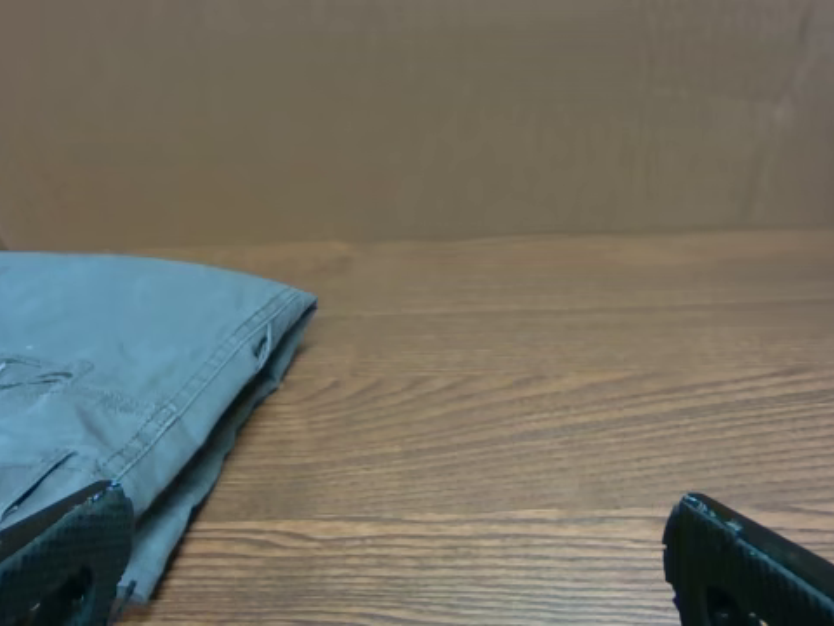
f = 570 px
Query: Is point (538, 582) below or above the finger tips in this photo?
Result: Below.
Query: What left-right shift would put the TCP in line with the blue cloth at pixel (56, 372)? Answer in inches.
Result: Left 7.4 inches.
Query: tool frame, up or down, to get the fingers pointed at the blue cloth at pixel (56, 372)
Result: Down.
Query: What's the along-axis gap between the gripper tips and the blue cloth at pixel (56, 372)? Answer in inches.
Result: 7.4 inches.
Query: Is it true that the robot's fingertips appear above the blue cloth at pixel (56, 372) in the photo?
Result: No.
